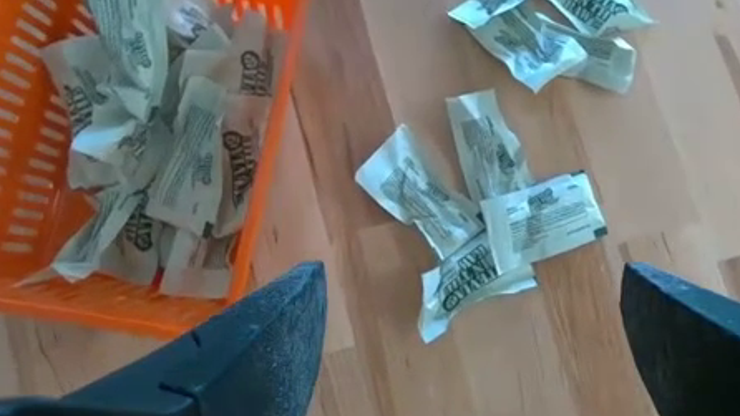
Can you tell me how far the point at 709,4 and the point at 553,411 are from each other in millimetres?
227

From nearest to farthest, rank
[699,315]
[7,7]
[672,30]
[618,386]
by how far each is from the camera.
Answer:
[699,315], [7,7], [618,386], [672,30]

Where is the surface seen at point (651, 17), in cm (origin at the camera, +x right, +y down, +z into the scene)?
(14.8, -10.1, 26.5)

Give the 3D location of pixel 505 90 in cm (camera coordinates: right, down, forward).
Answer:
(6.7, -5.9, 26.0)

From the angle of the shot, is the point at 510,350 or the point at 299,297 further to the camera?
the point at 510,350

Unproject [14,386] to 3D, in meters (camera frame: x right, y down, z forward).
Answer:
(-0.148, 0.075, 0.243)

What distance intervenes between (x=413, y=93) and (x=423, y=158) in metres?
0.033

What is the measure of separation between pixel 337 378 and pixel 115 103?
143 mm

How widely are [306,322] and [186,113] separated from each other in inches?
5.87

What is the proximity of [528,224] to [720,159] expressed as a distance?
0.359 feet

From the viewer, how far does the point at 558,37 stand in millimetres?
249

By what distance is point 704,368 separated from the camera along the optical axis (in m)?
0.075

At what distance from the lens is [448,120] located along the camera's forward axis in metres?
0.258

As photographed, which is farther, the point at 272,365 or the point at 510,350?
the point at 510,350

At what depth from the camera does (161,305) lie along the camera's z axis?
8.37 inches

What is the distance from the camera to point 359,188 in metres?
0.254

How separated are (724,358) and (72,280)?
0.671 ft

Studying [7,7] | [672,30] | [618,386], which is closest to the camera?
[7,7]

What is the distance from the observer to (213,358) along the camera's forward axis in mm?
70

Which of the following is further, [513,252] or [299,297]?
[513,252]

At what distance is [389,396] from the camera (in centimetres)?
24.0

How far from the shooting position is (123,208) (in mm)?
228

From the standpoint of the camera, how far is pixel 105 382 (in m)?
0.067
